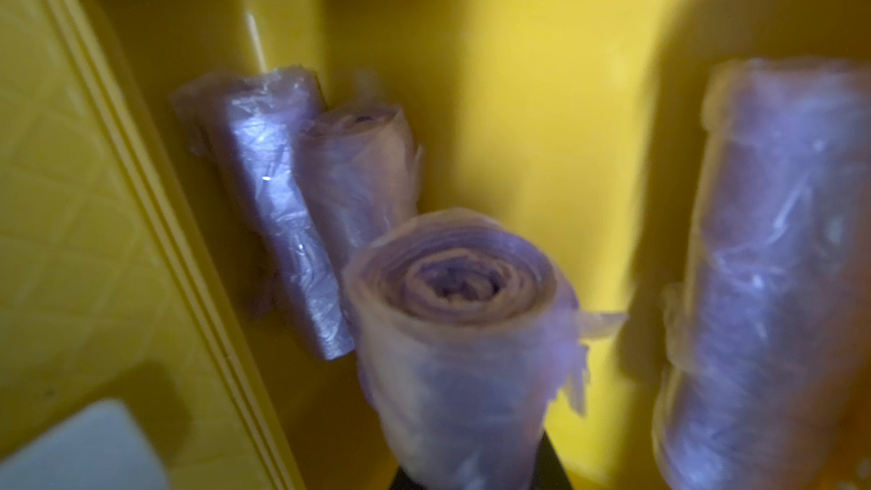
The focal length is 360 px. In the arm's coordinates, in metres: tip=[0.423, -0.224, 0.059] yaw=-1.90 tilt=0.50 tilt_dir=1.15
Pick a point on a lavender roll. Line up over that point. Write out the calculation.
Lavender roll: at (841, 144)
Going straight down, the gripper lands at: (530, 314)
Offset right in the picture ~ 0.056 m
Offset up in the picture ~ 0.070 m
Picture right, in the arm's axes = (cos(yaw), sin(yaw)) = (cos(-1.90), sin(-1.90)) = (-0.323, -0.946)
Picture up, in the arm's axes = (-sin(yaw), cos(yaw)) = (0.946, -0.323)
Move = offset right * picture right + offset up * picture up = 0.056 * (-0.323, -0.946) + 0.070 * (0.946, -0.323) = (0.048, -0.076) m
New position = tip + move = (0.423, -0.224) + (0.048, -0.076) = (0.471, -0.300) m
Length of the move = sqrt(0.048**2 + (-0.076)**2) = 0.090 m
Lined up to begin with (within 0.02 m)? 0.090 >= 0.02, so no
